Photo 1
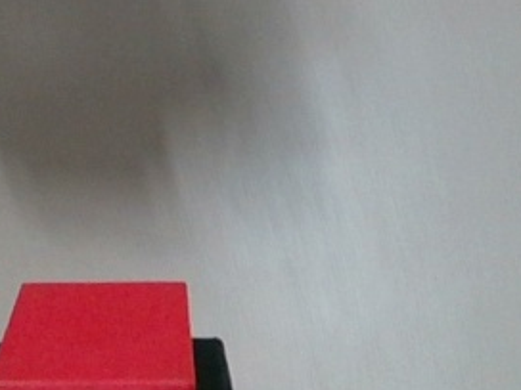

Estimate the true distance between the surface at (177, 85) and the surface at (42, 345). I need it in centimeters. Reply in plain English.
Measured in 3D, the distance from the surface at (177, 85) to the surface at (42, 345) is 10.6cm.
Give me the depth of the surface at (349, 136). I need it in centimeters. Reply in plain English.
The camera is separated from the surface at (349, 136) by 22.8cm.
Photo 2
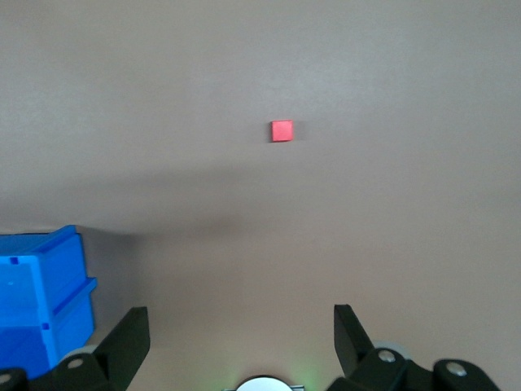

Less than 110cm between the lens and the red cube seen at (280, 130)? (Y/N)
Y.
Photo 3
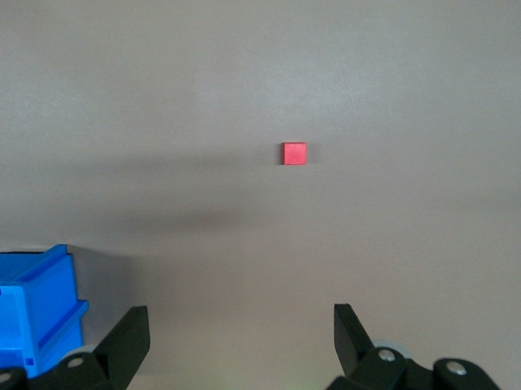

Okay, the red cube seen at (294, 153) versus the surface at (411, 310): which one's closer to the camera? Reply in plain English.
In the depth comparison of the red cube seen at (294, 153) and the surface at (411, 310), the closer one is the red cube seen at (294, 153).
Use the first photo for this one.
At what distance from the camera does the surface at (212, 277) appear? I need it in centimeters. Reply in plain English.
Seen from the camera, the surface at (212, 277) lies at a depth of 23.8cm.
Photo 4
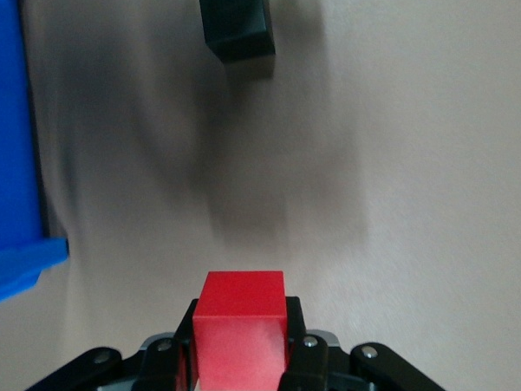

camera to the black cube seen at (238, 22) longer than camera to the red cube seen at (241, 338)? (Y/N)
Y.
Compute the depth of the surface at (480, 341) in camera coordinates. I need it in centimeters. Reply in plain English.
From the viewpoint of this photo, the surface at (480, 341) is 20.4cm away.
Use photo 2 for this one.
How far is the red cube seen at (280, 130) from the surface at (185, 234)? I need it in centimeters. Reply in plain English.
The 3D distance between the red cube seen at (280, 130) and the surface at (185, 234) comes to 27.8cm.
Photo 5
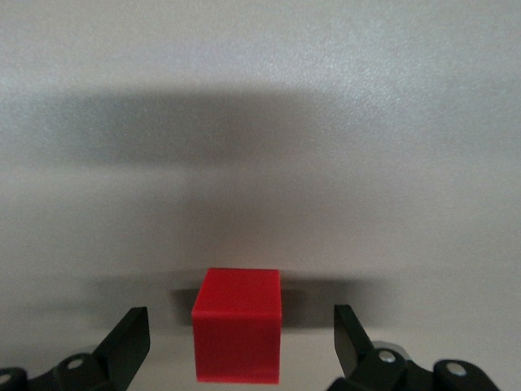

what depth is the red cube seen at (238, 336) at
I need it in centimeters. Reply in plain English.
From where the picture was taken, the red cube seen at (238, 336) is about 12.7cm away.
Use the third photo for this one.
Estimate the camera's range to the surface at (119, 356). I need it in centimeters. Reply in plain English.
The range from the camera to the surface at (119, 356) is 11.9cm.
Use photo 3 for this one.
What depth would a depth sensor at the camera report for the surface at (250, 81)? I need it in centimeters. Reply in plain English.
Looking through the camera, the surface at (250, 81) is about 51.4cm away.
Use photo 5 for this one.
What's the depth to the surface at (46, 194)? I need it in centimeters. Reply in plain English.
The range from the camera to the surface at (46, 194) is 14.3cm.
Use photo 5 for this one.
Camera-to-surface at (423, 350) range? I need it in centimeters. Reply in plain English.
The depth of the surface at (423, 350) is 16.3cm.
